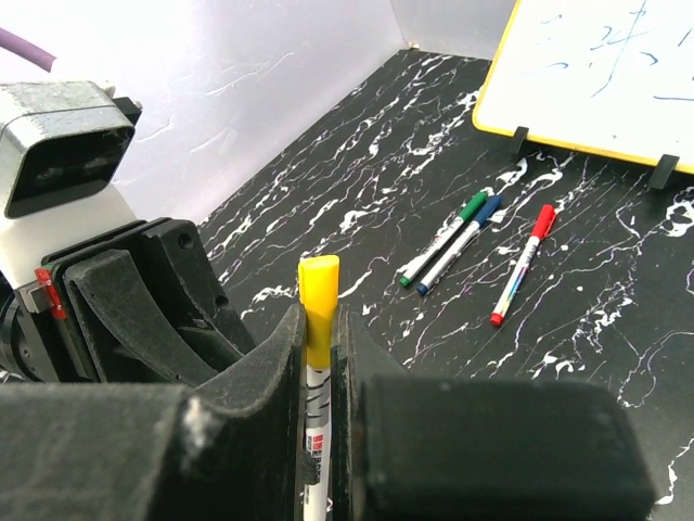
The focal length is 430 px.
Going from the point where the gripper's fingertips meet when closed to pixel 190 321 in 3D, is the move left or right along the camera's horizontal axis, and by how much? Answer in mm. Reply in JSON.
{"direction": "left", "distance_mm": 61}

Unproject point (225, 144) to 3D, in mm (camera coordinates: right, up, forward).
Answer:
(-206, 200, 714)

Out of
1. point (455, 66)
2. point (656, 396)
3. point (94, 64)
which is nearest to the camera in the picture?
point (656, 396)

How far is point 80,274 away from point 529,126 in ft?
1.546

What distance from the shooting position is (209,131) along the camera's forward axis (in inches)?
27.21

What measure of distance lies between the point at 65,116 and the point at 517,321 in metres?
0.360

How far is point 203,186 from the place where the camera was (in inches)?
28.45

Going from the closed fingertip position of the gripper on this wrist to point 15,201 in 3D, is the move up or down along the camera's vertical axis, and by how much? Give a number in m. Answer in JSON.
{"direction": "up", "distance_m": 0.038}

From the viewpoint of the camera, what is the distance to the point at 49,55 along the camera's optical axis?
0.559ft

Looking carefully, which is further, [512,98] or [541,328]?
[512,98]

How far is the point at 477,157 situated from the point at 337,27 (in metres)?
0.389

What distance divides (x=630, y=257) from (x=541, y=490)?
420 millimetres

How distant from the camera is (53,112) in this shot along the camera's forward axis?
5.29 inches

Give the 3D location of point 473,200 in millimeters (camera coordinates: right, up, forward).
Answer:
(141, 72, 478)

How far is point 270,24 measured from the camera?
672mm

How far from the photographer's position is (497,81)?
20.12 inches

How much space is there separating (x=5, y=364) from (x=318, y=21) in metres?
0.695

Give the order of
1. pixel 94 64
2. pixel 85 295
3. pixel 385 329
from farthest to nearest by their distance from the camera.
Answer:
1. pixel 94 64
2. pixel 385 329
3. pixel 85 295

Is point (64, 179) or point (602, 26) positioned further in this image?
point (602, 26)

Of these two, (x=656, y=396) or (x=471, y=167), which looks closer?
(x=656, y=396)

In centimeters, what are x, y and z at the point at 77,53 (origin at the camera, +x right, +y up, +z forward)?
(-35.5, 27.6, 55.3)

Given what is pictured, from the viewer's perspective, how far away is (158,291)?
18.7 cm

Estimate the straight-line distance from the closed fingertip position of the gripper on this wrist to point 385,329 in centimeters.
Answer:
29.4

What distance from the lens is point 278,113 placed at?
743 millimetres

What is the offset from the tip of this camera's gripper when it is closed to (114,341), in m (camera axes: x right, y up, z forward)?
(-0.082, -0.013, 0.014)

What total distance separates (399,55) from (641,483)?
2.817 feet

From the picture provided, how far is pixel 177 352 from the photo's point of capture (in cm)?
16.5
